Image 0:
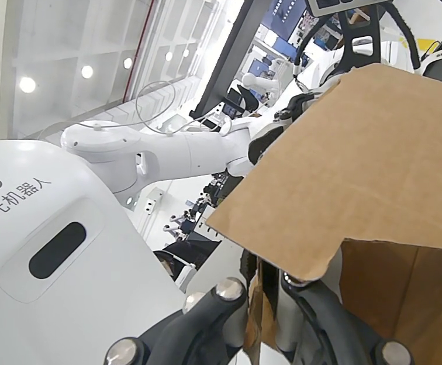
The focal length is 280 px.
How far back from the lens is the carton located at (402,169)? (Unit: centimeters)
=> about 9.4 cm
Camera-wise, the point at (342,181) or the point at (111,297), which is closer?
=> the point at (342,181)
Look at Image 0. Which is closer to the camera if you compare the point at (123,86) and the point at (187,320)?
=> the point at (187,320)
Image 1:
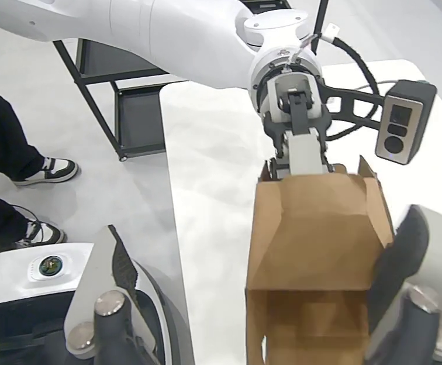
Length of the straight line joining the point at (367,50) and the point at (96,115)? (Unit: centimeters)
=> about 127.3 cm
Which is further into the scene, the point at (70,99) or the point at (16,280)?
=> the point at (70,99)
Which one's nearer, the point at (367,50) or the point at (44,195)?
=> the point at (44,195)
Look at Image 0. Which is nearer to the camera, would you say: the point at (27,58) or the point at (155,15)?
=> the point at (27,58)
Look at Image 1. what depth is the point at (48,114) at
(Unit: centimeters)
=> about 128.1 cm
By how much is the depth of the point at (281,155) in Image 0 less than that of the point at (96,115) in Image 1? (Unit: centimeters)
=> 84.4 cm
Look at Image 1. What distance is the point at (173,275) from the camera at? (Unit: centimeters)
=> about 87.7 cm
